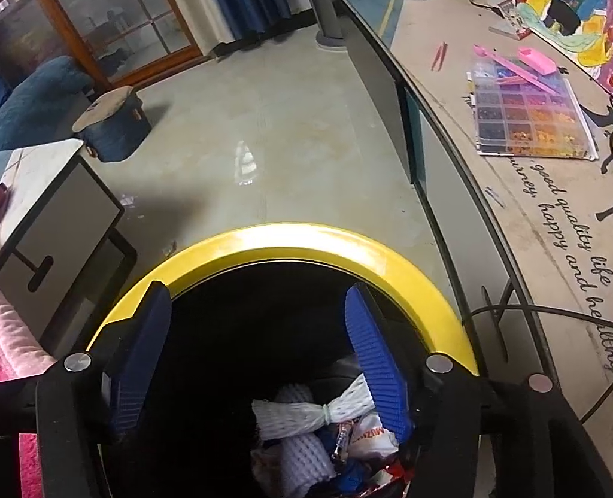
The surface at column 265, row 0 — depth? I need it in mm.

1569

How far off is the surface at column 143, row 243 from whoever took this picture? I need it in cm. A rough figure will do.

110

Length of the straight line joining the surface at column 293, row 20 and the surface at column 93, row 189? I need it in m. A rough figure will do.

1.51

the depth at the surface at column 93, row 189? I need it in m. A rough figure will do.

0.85

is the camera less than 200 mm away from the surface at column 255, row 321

No.

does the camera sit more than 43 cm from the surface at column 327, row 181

Yes.

